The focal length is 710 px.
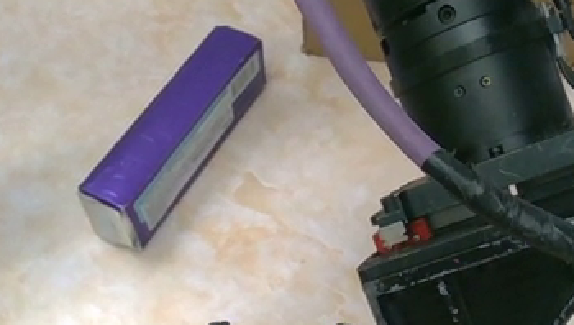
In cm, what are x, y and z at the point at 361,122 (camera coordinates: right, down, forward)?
(6.1, -3.1, 58.0)

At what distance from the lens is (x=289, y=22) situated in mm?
654

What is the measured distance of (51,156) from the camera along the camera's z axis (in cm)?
55.7

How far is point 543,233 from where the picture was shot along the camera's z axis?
0.552 ft

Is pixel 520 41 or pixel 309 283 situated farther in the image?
pixel 309 283

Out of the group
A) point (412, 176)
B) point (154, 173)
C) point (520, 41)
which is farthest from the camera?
point (412, 176)

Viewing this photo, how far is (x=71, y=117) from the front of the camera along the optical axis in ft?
1.907

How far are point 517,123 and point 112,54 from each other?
46.3 centimetres

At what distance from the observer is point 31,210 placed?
20.66 inches

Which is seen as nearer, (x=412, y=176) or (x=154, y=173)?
(x=154, y=173)

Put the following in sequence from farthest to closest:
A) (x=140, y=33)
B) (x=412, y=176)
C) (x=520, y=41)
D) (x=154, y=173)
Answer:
(x=140, y=33)
(x=412, y=176)
(x=154, y=173)
(x=520, y=41)

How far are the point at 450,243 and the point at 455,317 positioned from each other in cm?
2.7

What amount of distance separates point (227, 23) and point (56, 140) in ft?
0.612

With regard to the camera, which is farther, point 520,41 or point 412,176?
point 412,176

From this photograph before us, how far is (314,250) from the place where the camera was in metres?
0.504

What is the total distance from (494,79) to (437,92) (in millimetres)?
19

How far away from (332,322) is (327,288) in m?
0.027

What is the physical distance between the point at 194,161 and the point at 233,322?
12.6cm

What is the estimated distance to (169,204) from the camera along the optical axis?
1.690 feet

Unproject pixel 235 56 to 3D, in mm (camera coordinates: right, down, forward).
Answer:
(-39, -79, 553)

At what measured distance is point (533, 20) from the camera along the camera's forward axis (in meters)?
0.233

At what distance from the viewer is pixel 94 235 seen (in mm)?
511

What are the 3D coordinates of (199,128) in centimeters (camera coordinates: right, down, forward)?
(-6.3, -2.3, 52.0)
